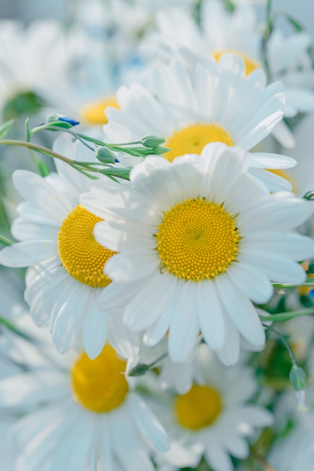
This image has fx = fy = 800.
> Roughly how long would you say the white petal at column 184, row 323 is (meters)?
0.018 meters
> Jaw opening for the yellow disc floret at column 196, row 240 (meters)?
0.019 meters
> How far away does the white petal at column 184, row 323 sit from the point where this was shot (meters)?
0.180 meters
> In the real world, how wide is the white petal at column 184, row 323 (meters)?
0.006 meters
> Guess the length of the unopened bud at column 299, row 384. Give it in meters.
0.011 meters
